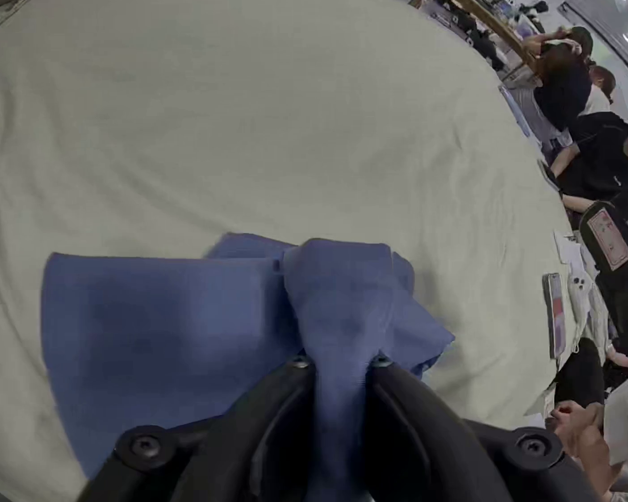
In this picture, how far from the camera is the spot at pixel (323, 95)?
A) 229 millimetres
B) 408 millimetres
A) 229 millimetres
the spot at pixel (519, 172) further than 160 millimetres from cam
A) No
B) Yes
B) Yes
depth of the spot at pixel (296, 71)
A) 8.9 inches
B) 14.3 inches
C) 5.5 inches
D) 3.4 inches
A) 8.9 inches
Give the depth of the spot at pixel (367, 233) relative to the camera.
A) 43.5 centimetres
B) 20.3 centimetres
B) 20.3 centimetres
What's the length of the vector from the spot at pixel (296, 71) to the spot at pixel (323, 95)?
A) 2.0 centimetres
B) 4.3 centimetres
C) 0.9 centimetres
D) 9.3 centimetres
B) 4.3 centimetres
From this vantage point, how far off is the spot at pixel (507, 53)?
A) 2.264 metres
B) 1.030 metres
A) 2.264 metres
